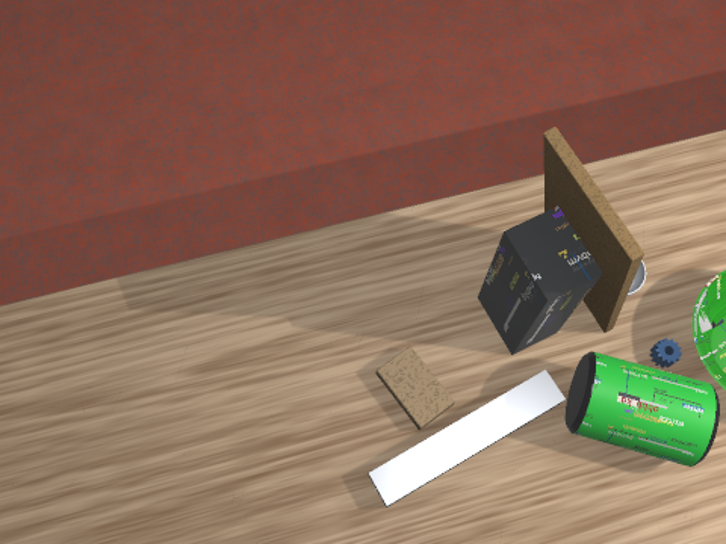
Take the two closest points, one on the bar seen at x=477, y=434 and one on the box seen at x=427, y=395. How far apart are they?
Approx. 0.011 metres
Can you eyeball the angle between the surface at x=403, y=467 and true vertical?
Approx. 90 degrees
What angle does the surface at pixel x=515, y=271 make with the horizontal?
Approx. 90 degrees
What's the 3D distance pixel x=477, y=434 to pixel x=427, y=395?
Approx. 0.056 metres
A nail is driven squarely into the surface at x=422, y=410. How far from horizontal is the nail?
Approx. 90 degrees
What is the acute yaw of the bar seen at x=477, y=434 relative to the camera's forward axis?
Approx. 61 degrees
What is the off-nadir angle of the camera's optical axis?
Approx. 23 degrees
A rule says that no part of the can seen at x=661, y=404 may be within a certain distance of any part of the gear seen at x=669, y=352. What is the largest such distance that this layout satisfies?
Approx. 0.022 metres
